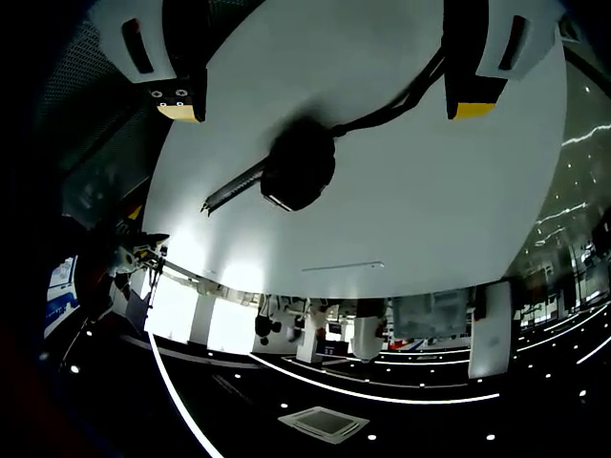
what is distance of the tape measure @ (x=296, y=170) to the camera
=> 20.1 cm
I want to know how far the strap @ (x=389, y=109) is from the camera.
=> 17.3 cm
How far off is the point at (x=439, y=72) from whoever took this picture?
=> 12.3 cm
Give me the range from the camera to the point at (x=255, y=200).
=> 34.0 cm
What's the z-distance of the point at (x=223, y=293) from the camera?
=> 536.7 cm
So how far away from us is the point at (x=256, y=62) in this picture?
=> 14.6 cm
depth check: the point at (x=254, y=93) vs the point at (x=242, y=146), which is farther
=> the point at (x=242, y=146)
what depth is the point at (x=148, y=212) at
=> 46.1 cm
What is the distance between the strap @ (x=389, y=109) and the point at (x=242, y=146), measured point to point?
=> 18.3 cm
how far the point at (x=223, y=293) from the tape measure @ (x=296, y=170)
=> 627.5 cm
